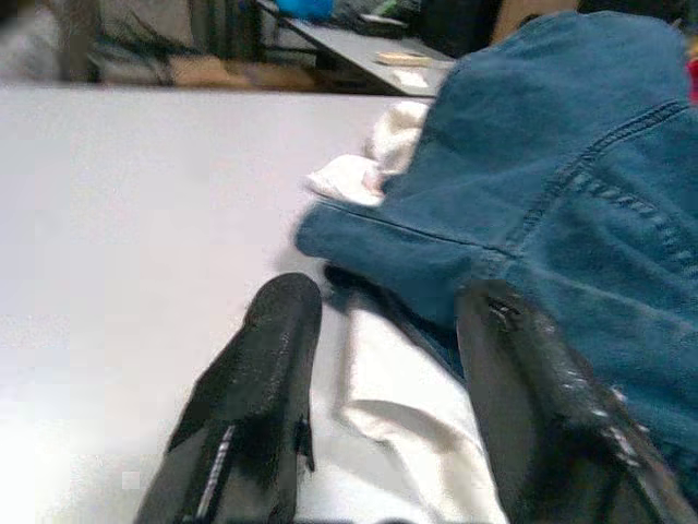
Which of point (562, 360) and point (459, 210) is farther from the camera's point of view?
point (459, 210)

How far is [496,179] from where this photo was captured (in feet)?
0.89

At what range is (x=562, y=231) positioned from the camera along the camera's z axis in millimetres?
234

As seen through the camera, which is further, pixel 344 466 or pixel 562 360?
pixel 344 466

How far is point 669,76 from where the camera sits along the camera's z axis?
28.0 centimetres

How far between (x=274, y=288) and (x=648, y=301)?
0.19 meters

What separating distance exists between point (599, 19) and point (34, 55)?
1.16m

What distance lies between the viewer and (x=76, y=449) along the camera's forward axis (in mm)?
198

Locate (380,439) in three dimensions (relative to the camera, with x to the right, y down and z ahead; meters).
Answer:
(0.014, 0.083, 0.215)

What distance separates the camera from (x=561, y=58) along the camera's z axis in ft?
1.00

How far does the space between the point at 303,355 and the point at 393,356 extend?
0.599ft

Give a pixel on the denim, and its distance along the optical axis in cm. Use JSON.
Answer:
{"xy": [566, 185], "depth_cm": 24.9}

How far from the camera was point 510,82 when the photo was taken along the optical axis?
0.30 m

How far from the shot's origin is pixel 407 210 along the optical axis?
0.29m

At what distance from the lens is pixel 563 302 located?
21.0cm

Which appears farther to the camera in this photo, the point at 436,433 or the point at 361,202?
the point at 361,202

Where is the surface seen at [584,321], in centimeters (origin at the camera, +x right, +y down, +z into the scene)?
(10.8, 2.5, 20.5)

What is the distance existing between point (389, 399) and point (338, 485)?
4.7cm
